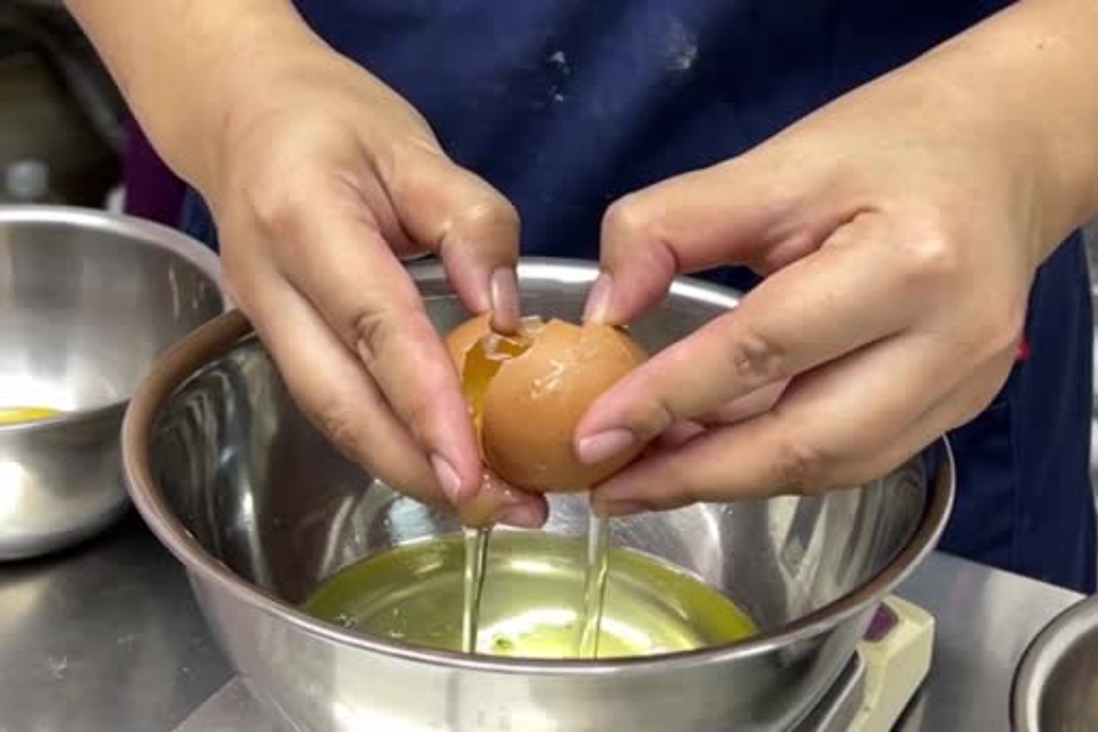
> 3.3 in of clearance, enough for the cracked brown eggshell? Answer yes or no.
yes
